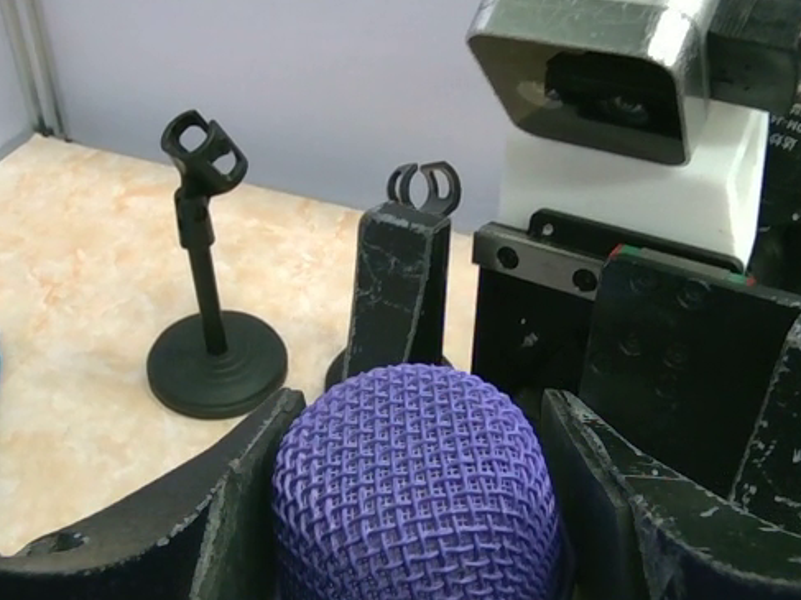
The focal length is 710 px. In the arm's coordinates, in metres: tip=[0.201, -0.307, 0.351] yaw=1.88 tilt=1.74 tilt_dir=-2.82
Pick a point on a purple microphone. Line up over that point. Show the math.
Purple microphone: at (426, 577)
Where the gripper would land: below the image
Offset right in the image ≈ -0.002 m
Offset up in the image ≈ -0.054 m, after correcting for the viewing angle (in raw pixels, the point is above the landing spot)
Image right, in the arm's axes = (cos(yaw), sin(yaw)) = (cos(1.88), sin(1.88)) = (-0.304, 0.953)
Image up, in the arm's axes = (-sin(yaw), cos(yaw)) = (-0.953, -0.304)
Move = offset right × image right + offset up × image up = -0.002 × (-0.304, 0.953) + (-0.054) × (-0.953, -0.304) = (0.052, 0.015) m
Target = tip + move = (0.201, -0.307) + (0.052, 0.015) = (0.253, -0.292) m
Distance to move = √(0.052² + 0.015²) = 0.054 m
Already lined up (within 0.02 m)? 0.054 ≥ 0.02, so no
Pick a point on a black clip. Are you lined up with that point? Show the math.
Black clip: at (402, 178)
Where the gripper would land: below the image
Offset right in the image ≈ -0.005 m
Offset up in the image ≈ 0.311 m
Image right, in the arm's axes = (cos(yaw), sin(yaw)) = (cos(1.88), sin(1.88)) = (-0.304, 0.953)
Image up, in the arm's axes = (-sin(yaw), cos(yaw)) = (-0.953, -0.304)
Move = offset right × image right + offset up × image up = -0.005 × (-0.304, 0.953) + 0.311 × (-0.953, -0.304) = (-0.295, -0.099) m
Target = tip + move = (0.201, -0.307) + (-0.295, -0.099) = (-0.094, -0.406) m
Distance to move = √((-0.295)² + (-0.099)²) = 0.311 m
Lined up (within 0.02 m)? 0.311 ≥ 0.02, so no
